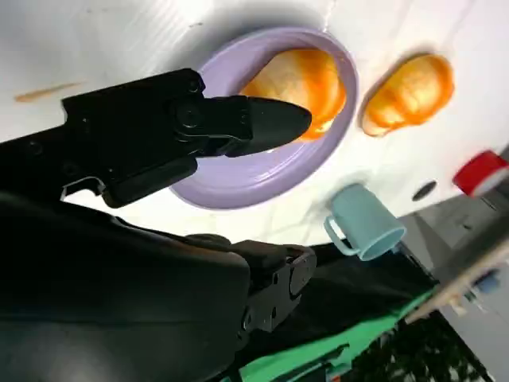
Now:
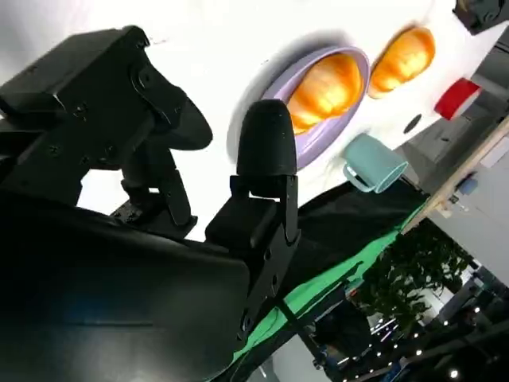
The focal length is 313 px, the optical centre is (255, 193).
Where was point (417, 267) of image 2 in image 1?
[422, 365]
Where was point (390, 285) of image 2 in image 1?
[388, 379]
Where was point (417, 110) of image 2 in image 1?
[431, 174]
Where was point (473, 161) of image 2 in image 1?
[497, 257]
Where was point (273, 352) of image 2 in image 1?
out of view
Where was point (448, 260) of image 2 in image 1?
[458, 366]
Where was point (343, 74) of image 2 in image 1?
[309, 69]
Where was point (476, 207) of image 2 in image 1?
[496, 311]
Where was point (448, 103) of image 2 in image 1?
[470, 176]
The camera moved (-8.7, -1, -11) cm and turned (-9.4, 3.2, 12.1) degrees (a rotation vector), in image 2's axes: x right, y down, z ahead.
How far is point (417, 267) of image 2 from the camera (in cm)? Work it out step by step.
Same point in image 1: (422, 365)
Lens distortion: small
Corrected for the turn = (422, 365) rotated by (9.4, -3.2, -12.1) degrees = (415, 267)
Shift in x = 415 - 417 = -2 px, too small to triangulate
Estimated depth ≈ 399.1 cm
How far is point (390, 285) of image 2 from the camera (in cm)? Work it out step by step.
Same point in image 1: (388, 379)
Lens distortion: small
Corrected for the turn = (388, 379) rotated by (9.4, -3.2, -12.1) degrees = (387, 286)
Shift in x = 387 - 390 = -3 px, too small to triangulate
Estimated depth ≈ 407.4 cm
